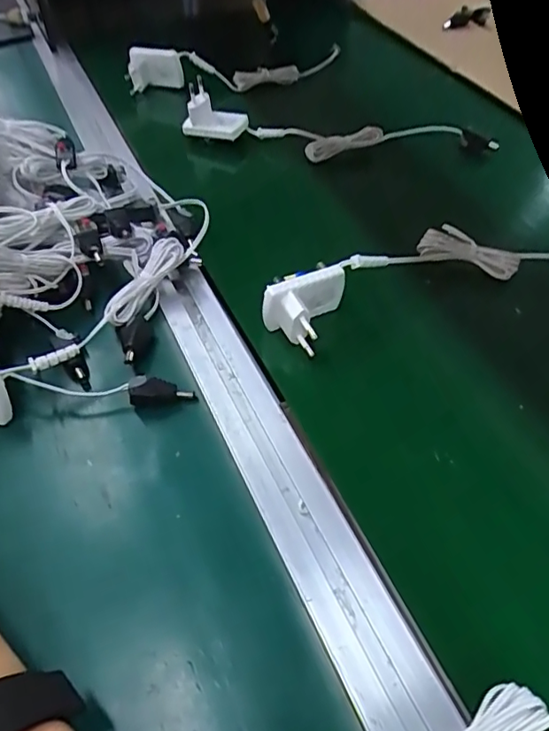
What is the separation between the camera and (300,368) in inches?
15.83

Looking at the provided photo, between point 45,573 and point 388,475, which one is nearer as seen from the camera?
point 45,573

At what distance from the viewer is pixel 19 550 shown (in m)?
0.287

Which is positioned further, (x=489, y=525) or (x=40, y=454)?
(x=489, y=525)

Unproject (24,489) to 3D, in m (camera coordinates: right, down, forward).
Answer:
(-0.143, 0.071, 0.311)

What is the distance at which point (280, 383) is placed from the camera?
41.0 cm

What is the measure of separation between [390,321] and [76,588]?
27.3cm

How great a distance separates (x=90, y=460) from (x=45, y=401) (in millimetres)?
52

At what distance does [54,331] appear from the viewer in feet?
1.179

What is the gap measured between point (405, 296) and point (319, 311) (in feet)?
0.233

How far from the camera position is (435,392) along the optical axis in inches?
17.06

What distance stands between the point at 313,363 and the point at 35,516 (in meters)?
0.210

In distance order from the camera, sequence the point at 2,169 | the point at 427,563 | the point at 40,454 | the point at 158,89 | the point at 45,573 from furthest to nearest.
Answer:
the point at 158,89, the point at 427,563, the point at 2,169, the point at 40,454, the point at 45,573

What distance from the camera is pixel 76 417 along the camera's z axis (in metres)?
0.348

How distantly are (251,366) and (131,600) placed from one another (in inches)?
6.22

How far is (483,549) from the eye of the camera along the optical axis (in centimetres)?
46.5

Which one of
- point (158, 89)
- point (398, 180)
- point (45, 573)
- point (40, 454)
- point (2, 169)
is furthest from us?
point (158, 89)

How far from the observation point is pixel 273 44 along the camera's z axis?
0.748m

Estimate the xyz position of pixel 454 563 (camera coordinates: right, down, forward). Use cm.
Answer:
(15.3, 16.8, 46.2)

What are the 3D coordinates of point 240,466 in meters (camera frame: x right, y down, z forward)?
(-0.019, 0.058, 0.310)

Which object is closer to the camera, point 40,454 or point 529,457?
point 40,454

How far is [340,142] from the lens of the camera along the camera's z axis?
527mm

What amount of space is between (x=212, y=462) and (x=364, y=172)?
364mm
